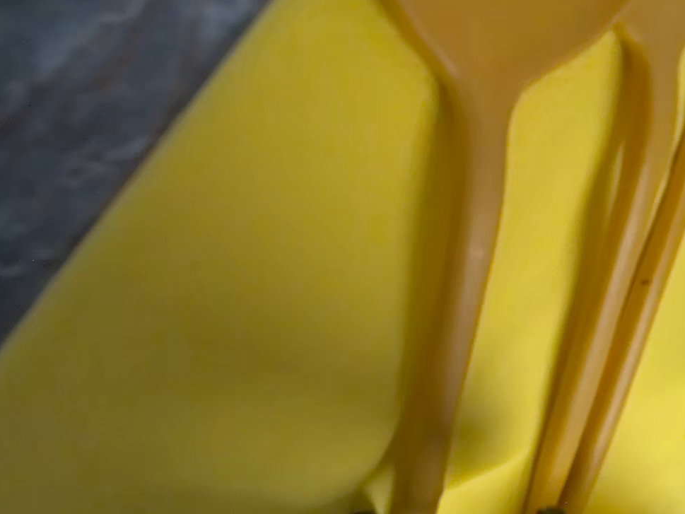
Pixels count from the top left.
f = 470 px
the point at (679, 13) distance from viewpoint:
6.5 cm
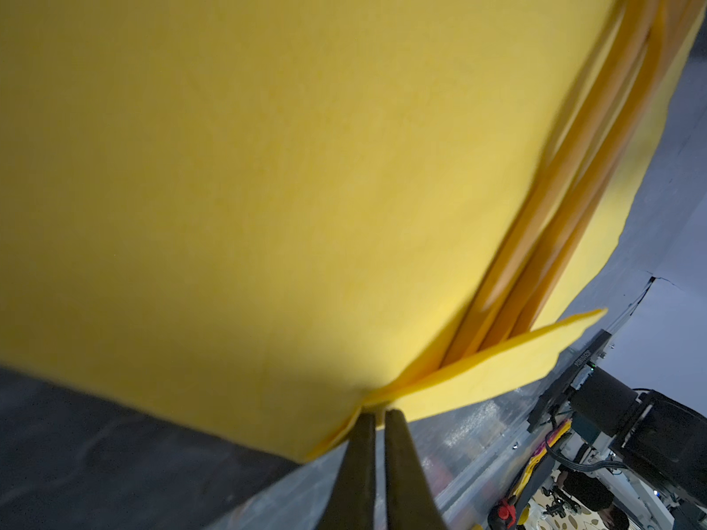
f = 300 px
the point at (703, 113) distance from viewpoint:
17.3 cm
